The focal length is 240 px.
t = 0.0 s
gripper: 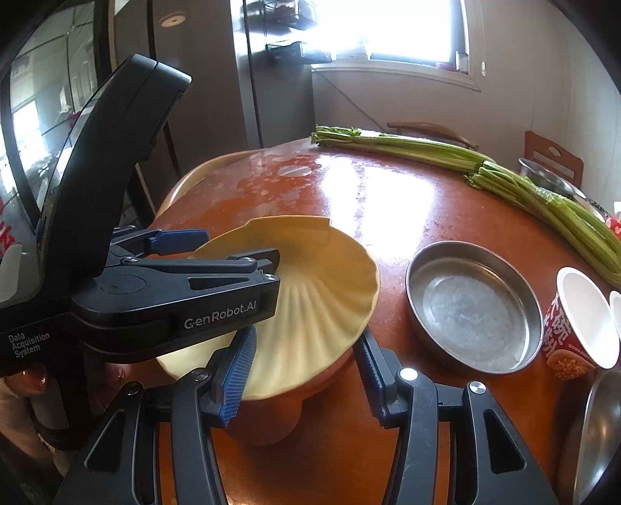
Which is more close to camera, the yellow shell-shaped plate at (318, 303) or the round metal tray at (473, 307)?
yellow shell-shaped plate

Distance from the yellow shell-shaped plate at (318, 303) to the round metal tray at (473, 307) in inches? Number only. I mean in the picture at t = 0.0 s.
5.5

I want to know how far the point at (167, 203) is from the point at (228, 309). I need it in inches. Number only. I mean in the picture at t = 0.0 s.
19.4

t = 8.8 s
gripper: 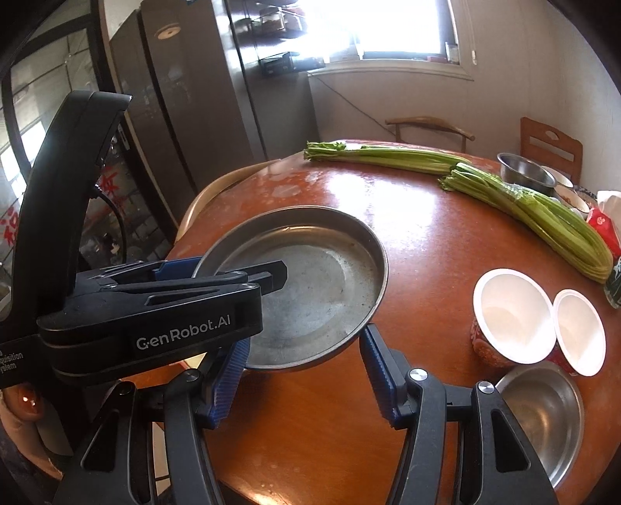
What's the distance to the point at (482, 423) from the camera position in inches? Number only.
1.8

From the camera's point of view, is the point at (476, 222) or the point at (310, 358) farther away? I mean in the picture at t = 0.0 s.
point at (476, 222)

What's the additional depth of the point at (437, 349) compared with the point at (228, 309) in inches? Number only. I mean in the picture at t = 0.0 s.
1.7

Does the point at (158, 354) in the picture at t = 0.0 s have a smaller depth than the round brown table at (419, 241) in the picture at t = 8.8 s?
yes

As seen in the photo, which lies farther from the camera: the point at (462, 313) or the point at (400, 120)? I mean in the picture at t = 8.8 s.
point at (400, 120)

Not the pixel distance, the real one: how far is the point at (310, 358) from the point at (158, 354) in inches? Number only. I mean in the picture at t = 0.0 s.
2.7

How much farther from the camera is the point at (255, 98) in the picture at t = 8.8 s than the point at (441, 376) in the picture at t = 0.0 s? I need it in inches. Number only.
25.5

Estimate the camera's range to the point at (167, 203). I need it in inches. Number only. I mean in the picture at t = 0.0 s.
18.2

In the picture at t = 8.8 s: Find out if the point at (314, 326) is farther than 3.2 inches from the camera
yes

